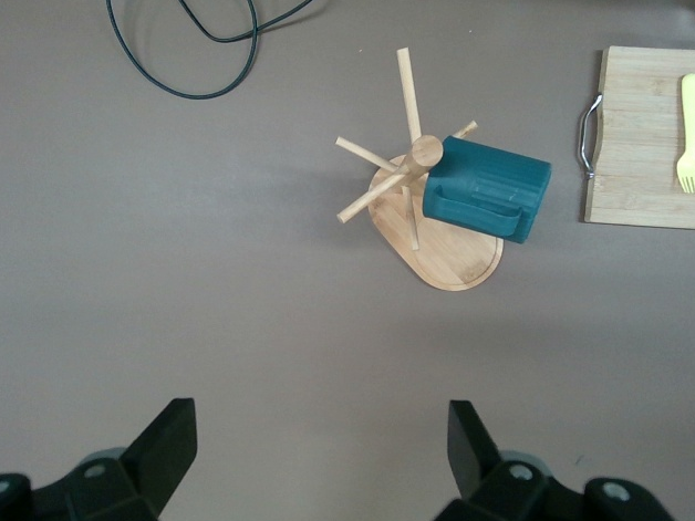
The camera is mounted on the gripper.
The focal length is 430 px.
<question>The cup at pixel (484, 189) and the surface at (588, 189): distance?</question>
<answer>The distance is about 32.7 centimetres.</answer>
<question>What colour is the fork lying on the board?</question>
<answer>The fork is pale yellow.</answer>
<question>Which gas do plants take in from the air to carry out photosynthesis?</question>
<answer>Plants take in carbon dioxide for photosynthesis.</answer>
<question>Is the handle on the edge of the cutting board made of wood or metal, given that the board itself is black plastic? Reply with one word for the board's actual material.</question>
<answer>Wood</answer>
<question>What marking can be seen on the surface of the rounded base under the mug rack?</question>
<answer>The base shows a natural wood grain.</answer>
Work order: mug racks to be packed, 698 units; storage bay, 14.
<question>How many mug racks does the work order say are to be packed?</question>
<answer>The work order says 698 units are to be packed.</answer>
